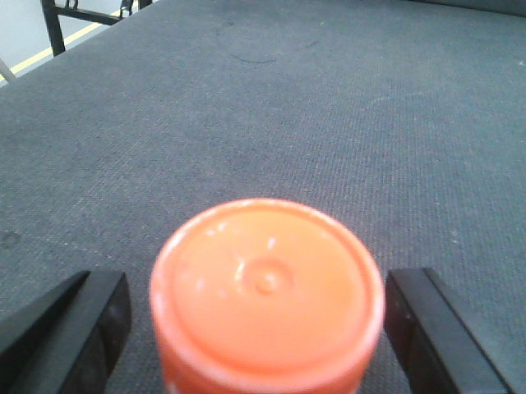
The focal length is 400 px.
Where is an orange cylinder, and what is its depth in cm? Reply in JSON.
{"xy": [267, 290], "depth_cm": 8.2}
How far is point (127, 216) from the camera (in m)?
0.18
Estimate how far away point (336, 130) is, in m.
0.24
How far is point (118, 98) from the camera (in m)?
0.25
